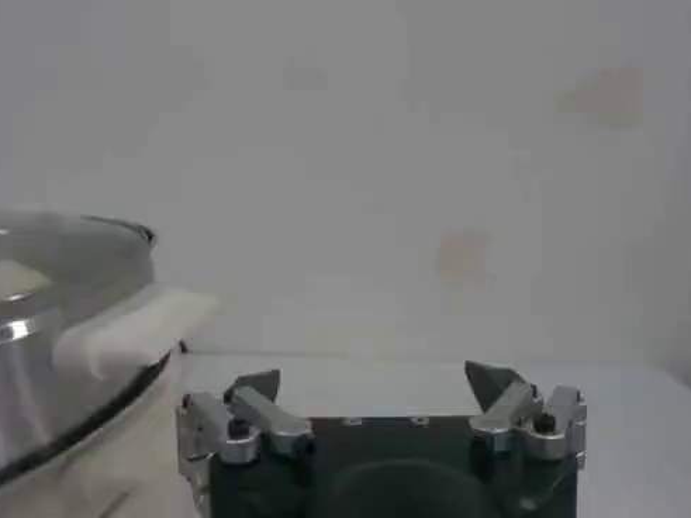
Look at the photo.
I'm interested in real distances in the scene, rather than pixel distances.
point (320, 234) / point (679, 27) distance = 0.444 m
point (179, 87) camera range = 0.539 m
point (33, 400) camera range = 0.188 m
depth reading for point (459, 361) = 0.589 m
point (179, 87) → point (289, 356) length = 0.357 m
